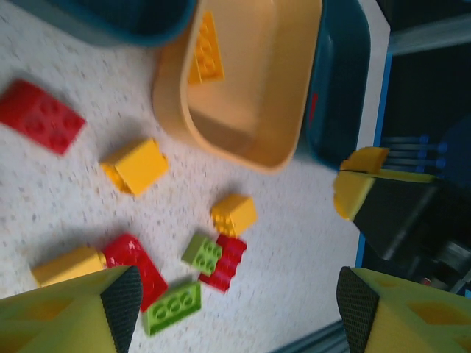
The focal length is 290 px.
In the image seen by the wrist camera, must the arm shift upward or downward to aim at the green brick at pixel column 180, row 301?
Down, in the image.
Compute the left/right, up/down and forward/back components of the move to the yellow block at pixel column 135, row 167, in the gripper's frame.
The gripper should go 8.2 cm left, 2.3 cm down and 13.4 cm forward.
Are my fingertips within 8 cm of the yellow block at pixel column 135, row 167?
No.
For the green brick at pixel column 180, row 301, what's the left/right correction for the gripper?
Maybe 6.1 cm left.
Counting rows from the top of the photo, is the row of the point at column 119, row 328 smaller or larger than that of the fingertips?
The row number is larger for the point at column 119, row 328.
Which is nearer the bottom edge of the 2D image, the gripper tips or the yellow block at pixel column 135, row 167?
The gripper tips are closer to the bottom edge than the yellow block at pixel column 135, row 167.
